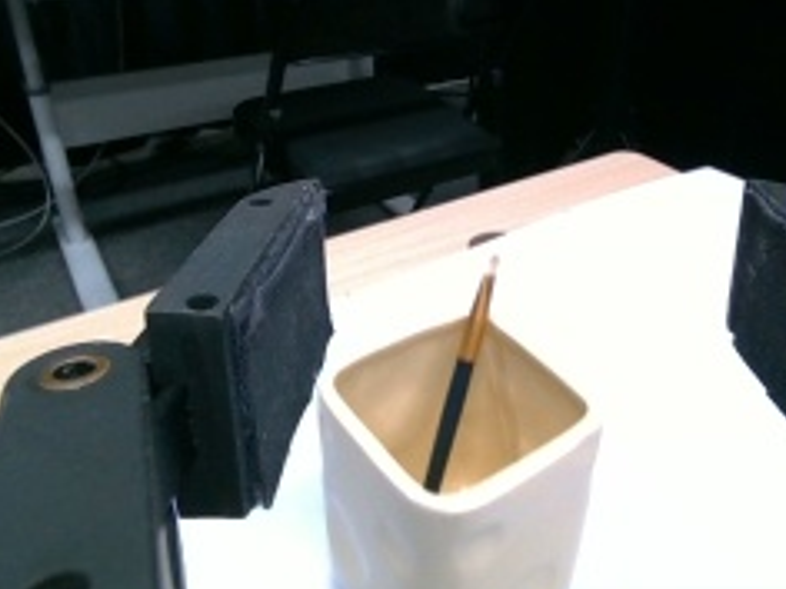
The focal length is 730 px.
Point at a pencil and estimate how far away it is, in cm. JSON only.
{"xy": [471, 344], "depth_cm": 28.7}
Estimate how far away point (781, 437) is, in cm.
40.2
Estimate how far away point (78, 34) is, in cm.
178.1
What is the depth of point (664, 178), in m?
0.67
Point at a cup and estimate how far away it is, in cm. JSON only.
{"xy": [451, 557], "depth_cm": 22.4}
